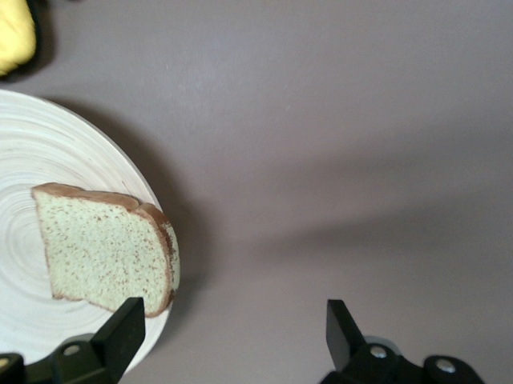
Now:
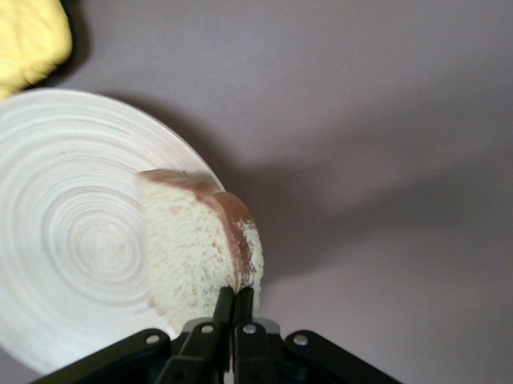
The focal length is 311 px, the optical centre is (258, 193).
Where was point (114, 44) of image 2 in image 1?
[77, 53]
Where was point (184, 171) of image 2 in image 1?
[123, 181]
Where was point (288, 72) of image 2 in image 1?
[237, 103]
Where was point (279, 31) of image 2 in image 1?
[232, 65]
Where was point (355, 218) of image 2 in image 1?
[287, 250]
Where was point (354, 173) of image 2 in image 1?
[290, 206]
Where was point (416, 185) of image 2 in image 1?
[347, 225]
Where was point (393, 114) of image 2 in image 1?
[331, 155]
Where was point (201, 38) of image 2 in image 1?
[160, 60]
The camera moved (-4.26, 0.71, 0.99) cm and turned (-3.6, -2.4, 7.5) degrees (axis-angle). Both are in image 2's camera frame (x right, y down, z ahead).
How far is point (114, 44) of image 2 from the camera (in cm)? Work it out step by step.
Same point in image 1: (77, 53)
Lens distortion: small
Corrected for the turn = (77, 53) rotated by (3.6, 2.4, -7.5) degrees = (71, 57)
Parallax in x = 71 - 114 = -43 px
Pixels from centre = 71 - 258 = -187 px
Depth = (focal length * move right - pixels from centre * move ahead) / parallax = (311 * (-4.26) - (-187) * 0.99) / (-43) = (-1324.86 - (-185.13)) / (-43) = -1139.73 / (-43) = 26.5 cm
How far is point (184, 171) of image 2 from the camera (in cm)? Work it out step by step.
Same point in image 1: (123, 181)
Lens distortion: small
Corrected for the turn = (123, 181) rotated by (3.6, 2.4, -7.5) degrees = (136, 178)
Parallax in x = 136 - 184 = -48 px
Pixels from centre = 136 - 258 = -122 px
Depth = (focal length * move right - pixels from centre * move ahead) / parallax = (311 * (-4.26) - (-122) * 0.99) / (-48) = (-1324.86 - (-120.78)) / (-48) = -1204.08 / (-48) = 25.1 cm
